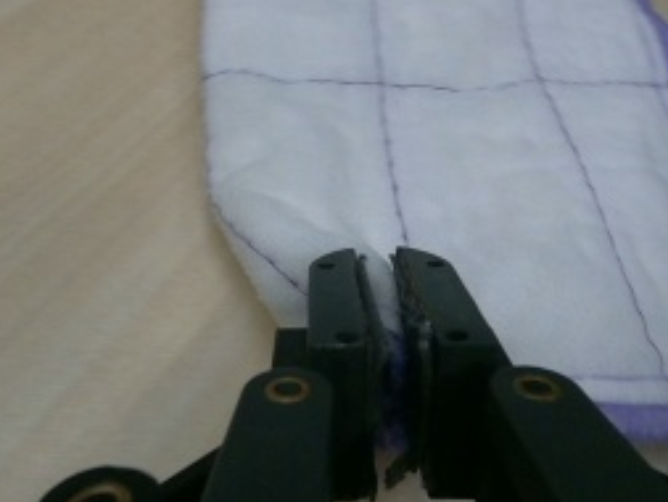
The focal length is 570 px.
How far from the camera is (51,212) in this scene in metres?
0.12

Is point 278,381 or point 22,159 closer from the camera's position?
point 278,381

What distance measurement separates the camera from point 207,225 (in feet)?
0.40

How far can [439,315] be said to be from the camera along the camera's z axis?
0.08m

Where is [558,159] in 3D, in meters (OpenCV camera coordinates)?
(0.055, -0.022, 0.141)

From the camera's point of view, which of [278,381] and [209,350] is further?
[209,350]

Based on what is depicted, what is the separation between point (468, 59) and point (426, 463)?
123 millimetres

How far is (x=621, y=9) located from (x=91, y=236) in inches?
6.80

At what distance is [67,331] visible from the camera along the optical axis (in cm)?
10.9

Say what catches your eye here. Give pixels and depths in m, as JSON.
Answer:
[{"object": "cloth", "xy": [481, 138], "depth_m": 0.142}]

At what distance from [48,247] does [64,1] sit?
0.07 meters

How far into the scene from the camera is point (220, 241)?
118mm

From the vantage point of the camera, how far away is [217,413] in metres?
0.11

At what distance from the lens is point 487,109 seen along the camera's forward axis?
15.1cm

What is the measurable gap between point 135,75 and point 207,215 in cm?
4.7

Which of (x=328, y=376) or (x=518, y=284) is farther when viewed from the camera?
(x=518, y=284)

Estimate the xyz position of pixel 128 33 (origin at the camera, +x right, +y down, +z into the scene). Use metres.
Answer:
(-0.054, -0.057, 0.149)

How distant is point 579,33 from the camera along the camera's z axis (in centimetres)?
17.5
